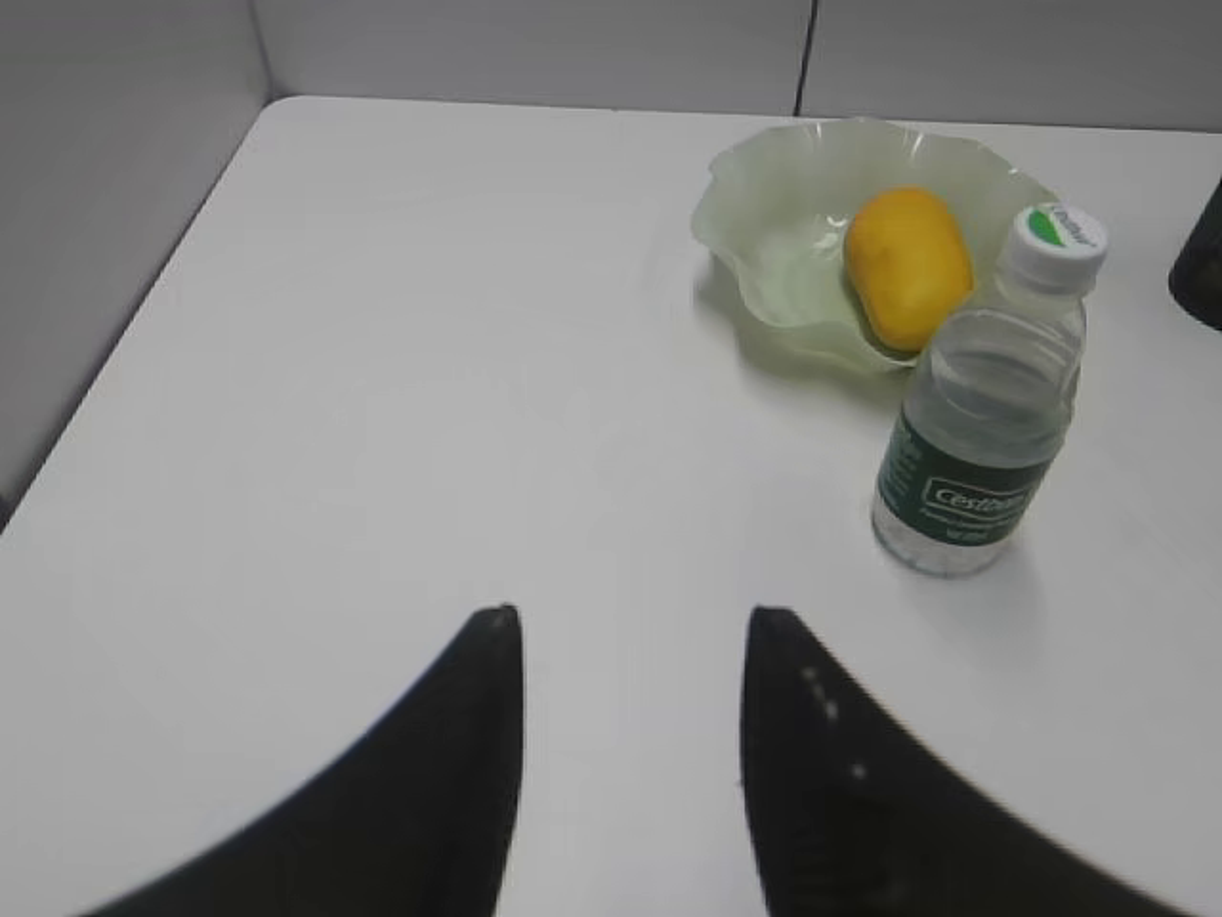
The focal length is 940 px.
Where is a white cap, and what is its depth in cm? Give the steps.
Position in the image: (1054, 249)
Opposite edges: (1039, 289), (1071, 207)
Size in the image = sqrt((1071 - 1039)^2 + (289 - 207)^2) = 88 px
Physical size: about 3.1 cm
Depth = focal length * physical size / size in the image = 940 * 3.1 / 88 = 33.1 cm
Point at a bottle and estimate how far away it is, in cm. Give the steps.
Position in the image: (986, 411)
Opposite edges: (921, 359), (1070, 418)
Size in the image = sqrt((1070 - 921)^2 + (418 - 359)^2) = 160 px
Physical size: about 5.8 cm
Depth = focal length * physical size / size in the image = 940 * 5.8 / 160 = 34.1 cm
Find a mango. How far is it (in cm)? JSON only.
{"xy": [905, 253], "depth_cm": 50.2}
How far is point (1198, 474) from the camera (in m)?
0.467
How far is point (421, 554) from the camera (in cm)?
42.2
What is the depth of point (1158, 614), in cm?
41.2
